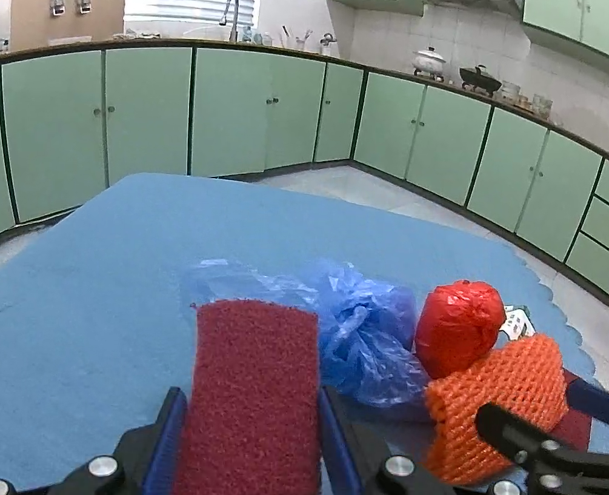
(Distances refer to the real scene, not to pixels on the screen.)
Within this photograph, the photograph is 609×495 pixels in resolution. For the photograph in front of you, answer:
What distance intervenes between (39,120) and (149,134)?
51.9cm

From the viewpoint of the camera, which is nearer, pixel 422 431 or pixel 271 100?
pixel 422 431

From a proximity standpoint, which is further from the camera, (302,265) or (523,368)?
(302,265)

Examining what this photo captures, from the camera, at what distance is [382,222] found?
0.463 meters

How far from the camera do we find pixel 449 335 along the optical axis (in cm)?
17.6

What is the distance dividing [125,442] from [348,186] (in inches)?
89.19

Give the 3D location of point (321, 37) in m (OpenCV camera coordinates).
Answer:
(0.188, -1.687, 2.657)

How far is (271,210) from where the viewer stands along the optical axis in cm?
43.5

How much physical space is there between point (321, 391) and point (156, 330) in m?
0.164

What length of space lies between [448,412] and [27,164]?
1.562 m

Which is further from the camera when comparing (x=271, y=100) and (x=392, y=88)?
(x=392, y=88)

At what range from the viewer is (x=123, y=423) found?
0.542ft

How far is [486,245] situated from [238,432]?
447 millimetres

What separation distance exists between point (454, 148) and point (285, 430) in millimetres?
2378

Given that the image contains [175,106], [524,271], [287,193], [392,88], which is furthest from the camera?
[392,88]

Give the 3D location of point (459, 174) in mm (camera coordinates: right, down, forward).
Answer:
(976, -484, 2190)

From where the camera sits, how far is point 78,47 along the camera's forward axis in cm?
110.6

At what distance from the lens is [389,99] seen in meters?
2.376

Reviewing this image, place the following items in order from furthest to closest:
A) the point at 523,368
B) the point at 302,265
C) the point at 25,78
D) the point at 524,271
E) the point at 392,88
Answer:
the point at 392,88 → the point at 25,78 → the point at 524,271 → the point at 302,265 → the point at 523,368

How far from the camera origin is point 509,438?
0.117 m

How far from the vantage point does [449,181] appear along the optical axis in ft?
7.365

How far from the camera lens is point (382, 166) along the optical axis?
2.575 meters

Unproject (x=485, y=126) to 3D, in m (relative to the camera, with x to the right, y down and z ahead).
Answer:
(1.095, -0.755, 1.978)
